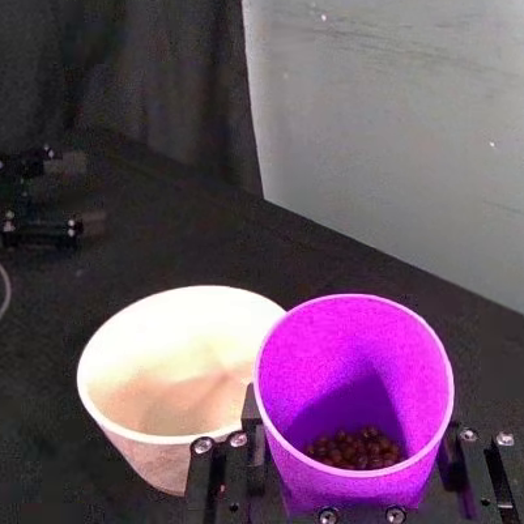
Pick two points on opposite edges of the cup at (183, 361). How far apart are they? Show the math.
True size ≈ 12.9 cm
Endpoints: (112, 443), (245, 292)
Size in the image = √((245 - 112)² + (443 - 292)²) = 201 px
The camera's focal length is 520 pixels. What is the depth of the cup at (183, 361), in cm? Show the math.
Depth = focal length · true size / size in the image = 520 · 12.9 / 201 = 33.4 cm
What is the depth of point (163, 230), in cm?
58.8
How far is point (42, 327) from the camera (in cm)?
43.7
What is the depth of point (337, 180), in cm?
96.1
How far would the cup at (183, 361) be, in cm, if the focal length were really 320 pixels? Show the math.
Depth = focal length · true size / size in the image = 320 · 12.9 / 201 = 20.5 cm
